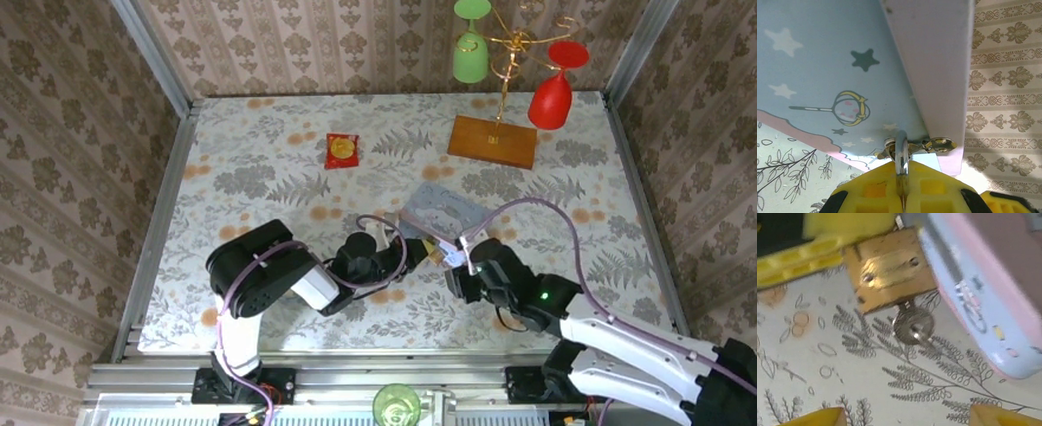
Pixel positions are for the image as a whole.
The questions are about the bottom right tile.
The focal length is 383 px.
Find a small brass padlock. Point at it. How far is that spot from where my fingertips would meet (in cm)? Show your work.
Where the fingertips would meet: pixel (908, 425), depth ≈ 9.3 cm
Small brass padlock: pixel (889, 269), depth ≈ 13.7 cm
Forward = object depth − fingertip depth = 13.7 − 9.3 = 4.4 cm
Right of the fingertips ≈ -0.6 cm
Down from the fingertips ≈ -4.0 cm
Straight-line distance = √(forward² + right² + down²) = √(4.4² + (-0.6)² + (-4.0)²) = 6.0 cm
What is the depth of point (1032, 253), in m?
0.103
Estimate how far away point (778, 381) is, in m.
0.197
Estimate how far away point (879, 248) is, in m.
0.138
